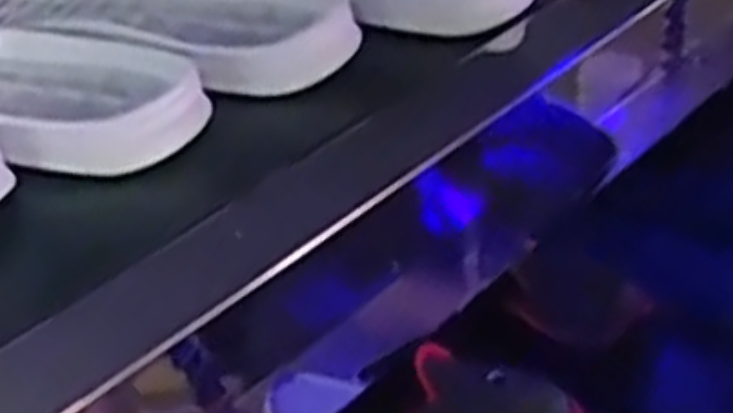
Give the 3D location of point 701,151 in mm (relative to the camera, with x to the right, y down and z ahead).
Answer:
(284, -46, 1040)

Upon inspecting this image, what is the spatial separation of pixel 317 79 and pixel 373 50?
42 millimetres

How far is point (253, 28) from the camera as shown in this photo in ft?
1.895

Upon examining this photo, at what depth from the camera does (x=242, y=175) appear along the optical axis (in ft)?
1.732

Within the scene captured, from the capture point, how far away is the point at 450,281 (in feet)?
3.811

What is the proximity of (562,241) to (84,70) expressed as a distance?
0.661m

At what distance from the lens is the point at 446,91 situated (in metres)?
0.613

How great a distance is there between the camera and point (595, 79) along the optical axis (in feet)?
4.639

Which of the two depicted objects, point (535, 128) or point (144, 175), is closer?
point (144, 175)

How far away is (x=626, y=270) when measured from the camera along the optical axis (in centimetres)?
111.4

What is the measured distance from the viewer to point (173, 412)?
970mm

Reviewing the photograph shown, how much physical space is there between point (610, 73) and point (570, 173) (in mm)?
358

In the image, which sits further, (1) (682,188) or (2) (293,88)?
(1) (682,188)

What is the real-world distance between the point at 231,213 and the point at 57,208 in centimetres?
8.1

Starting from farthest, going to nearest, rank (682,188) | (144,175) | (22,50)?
(682,188)
(22,50)
(144,175)

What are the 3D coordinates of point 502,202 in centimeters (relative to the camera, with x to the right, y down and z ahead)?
(12.5, -0.3, 110.9)

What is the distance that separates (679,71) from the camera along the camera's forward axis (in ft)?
4.368

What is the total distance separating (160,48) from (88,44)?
3.9 cm

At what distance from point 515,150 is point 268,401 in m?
0.362

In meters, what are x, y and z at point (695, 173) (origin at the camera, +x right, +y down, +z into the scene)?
(0.282, -0.028, 1.048)

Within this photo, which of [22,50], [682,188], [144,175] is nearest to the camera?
[144,175]

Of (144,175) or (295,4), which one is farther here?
(295,4)

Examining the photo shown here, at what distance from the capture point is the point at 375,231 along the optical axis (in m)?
1.149
